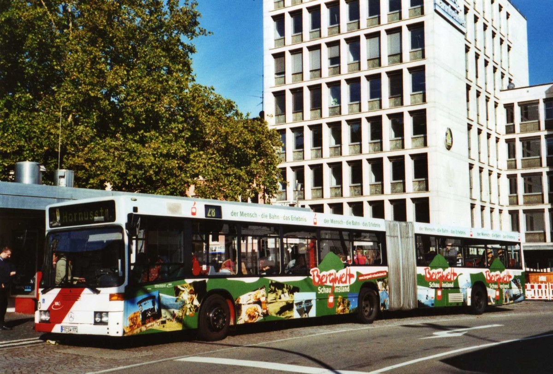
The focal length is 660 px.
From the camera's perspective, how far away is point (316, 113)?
51344 millimetres

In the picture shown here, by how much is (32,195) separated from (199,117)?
14.2m

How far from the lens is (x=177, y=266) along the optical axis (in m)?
12.9

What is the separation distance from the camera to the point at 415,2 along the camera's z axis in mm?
47844

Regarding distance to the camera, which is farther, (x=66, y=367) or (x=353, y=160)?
(x=353, y=160)

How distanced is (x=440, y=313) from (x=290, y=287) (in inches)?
359

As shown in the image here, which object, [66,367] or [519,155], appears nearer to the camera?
[66,367]

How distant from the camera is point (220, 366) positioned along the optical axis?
32.0 ft

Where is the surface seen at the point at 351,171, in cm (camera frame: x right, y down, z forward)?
(559, -117, 4956)

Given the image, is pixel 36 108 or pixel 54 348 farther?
pixel 36 108

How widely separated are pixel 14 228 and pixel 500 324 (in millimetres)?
14324

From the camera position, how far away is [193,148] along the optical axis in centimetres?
3025

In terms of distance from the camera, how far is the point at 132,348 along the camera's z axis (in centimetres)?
1241

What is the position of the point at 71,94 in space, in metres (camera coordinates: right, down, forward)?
(-8.66, -3.92, 28.08)

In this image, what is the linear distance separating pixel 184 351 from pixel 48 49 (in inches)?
853

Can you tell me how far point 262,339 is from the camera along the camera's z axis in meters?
13.9

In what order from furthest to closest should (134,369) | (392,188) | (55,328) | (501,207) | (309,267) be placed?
(501,207) > (392,188) > (309,267) > (55,328) > (134,369)

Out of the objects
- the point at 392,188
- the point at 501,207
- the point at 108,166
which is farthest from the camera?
the point at 501,207

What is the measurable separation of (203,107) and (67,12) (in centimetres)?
775

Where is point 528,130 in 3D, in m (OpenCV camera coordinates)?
(21.47, -4.82, 56.50)

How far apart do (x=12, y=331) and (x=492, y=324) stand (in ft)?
38.2

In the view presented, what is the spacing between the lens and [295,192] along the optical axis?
5094 centimetres

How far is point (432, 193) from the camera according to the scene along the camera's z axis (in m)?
45.4
